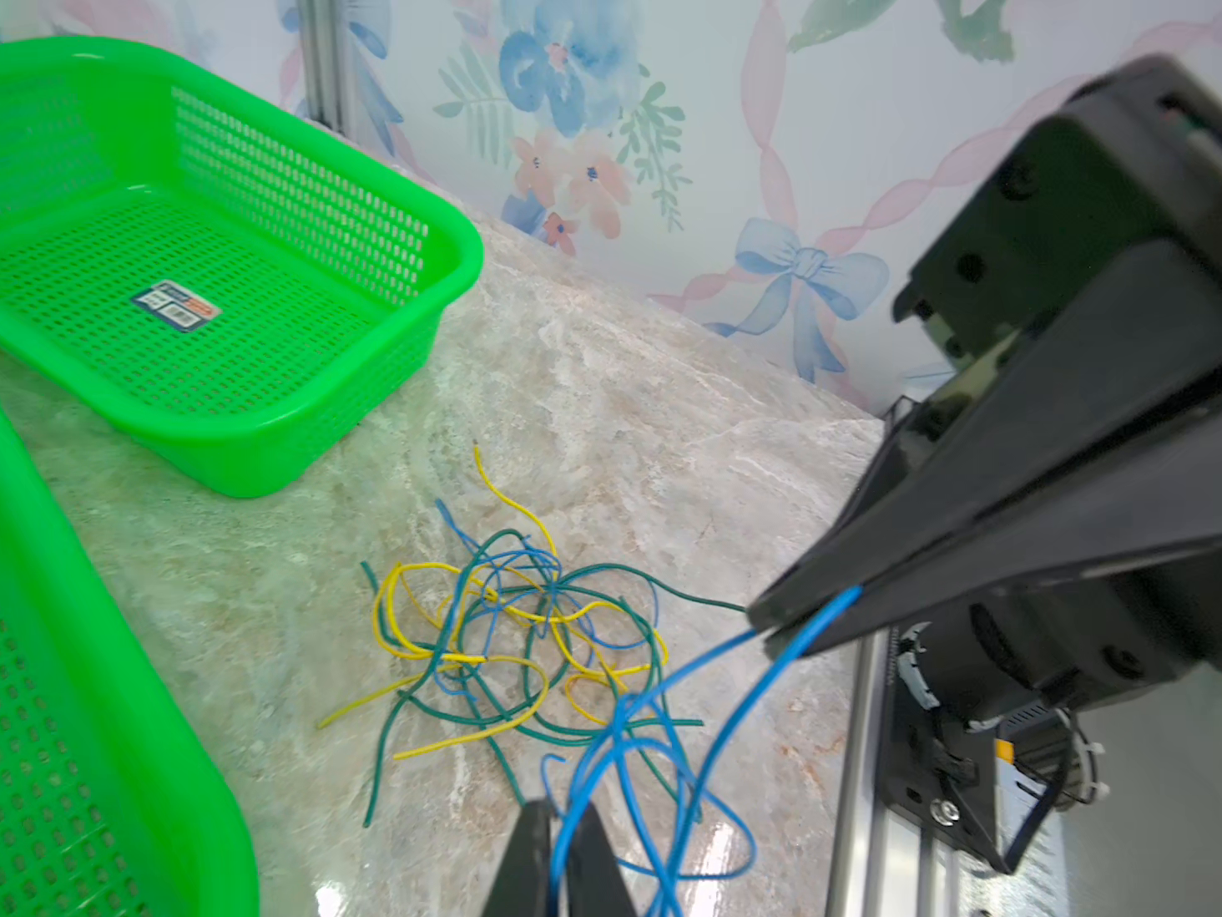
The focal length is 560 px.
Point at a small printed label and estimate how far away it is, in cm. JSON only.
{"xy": [168, 301], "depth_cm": 41.8}
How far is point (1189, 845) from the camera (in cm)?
35.6
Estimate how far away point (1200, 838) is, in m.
0.36
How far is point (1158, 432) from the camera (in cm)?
8.4
